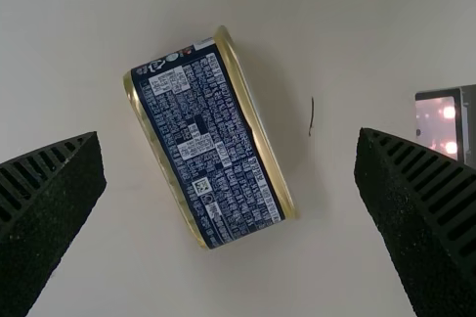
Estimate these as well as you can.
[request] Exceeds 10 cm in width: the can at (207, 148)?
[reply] No
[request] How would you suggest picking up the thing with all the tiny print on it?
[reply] Turn the jaws to match its tilt and grip it gently across its two long sides.
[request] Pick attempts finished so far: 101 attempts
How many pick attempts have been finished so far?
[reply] 101 attempts
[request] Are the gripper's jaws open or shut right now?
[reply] Wide open
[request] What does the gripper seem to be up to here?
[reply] It seems to be lining up to pick something up from the pale surface.
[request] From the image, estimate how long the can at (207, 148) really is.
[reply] 8.9 cm
